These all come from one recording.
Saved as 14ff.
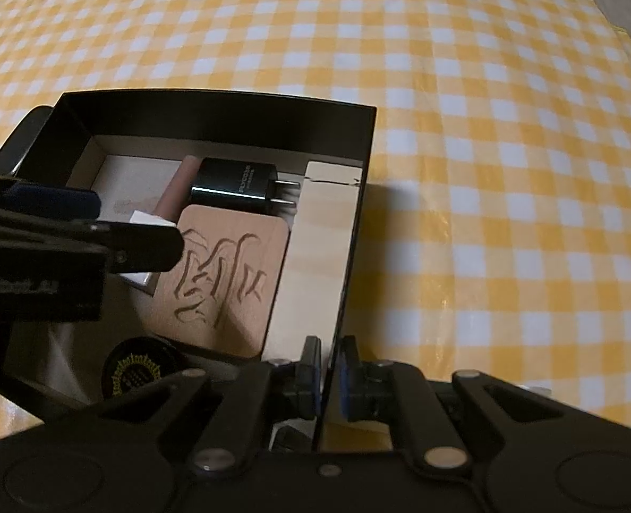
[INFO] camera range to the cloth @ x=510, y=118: 25.3 cm.
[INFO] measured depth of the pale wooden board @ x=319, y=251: 20.6 cm.
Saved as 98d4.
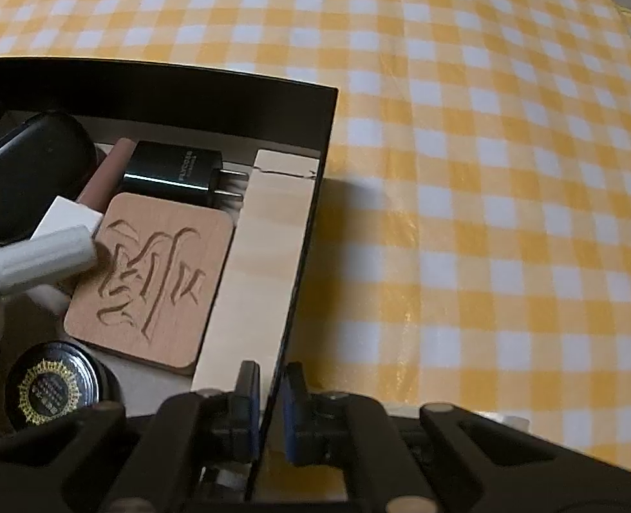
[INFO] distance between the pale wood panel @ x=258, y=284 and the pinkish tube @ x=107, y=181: 9.8 cm.
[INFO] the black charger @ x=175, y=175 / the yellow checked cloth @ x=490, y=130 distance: 19.1 cm.
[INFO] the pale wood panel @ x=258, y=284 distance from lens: 21.0 cm.
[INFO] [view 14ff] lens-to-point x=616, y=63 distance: 28.0 cm.
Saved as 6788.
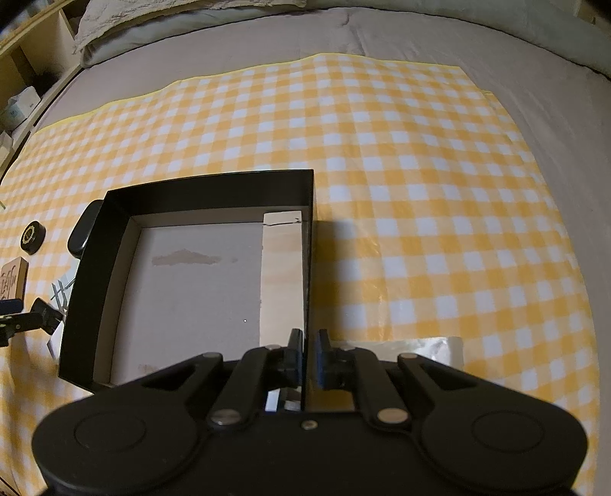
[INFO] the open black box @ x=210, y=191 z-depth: 22.3 cm.
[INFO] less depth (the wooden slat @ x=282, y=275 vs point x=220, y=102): The wooden slat @ x=282, y=275.
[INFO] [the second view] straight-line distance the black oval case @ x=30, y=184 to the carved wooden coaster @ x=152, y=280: 8.7 cm.
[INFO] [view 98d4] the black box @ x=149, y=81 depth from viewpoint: 20.8 cm.
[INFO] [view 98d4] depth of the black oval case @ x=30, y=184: 21.2 cm.
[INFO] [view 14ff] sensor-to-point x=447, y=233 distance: 22.5 cm.
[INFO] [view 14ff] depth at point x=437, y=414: 6.8 cm.
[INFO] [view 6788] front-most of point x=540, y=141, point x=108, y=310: Point x=108, y=310.
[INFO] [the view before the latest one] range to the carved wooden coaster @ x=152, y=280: 20.4 cm.
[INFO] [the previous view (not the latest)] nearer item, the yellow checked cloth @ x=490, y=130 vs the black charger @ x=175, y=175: The black charger.
